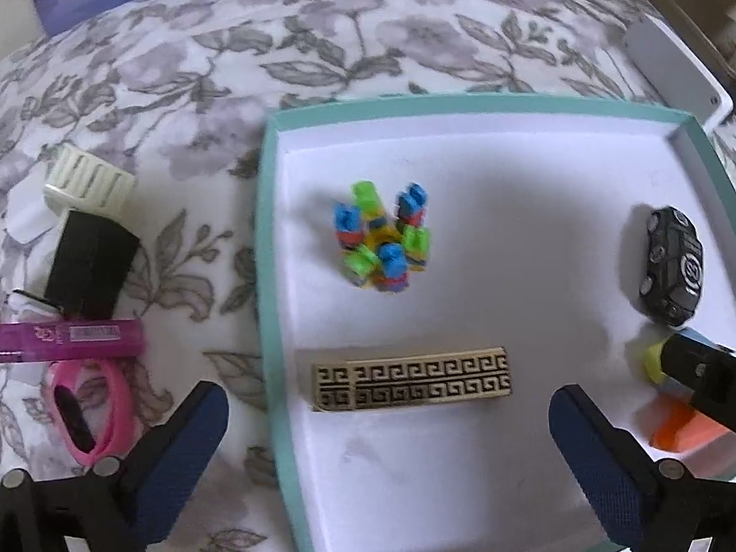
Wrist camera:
In this photo, which way should my eyes move to go from the purple lighter at (68, 341) to the black toy car at (671, 271), left or right?
1: right
2: left
Answer:
1
Which way, right or left in the camera's view, would the gold patterned bar at (410, 381) move if kicked on the side turned away from the black toy car at (671, 271)?
1: right
2: left
Answer:
1
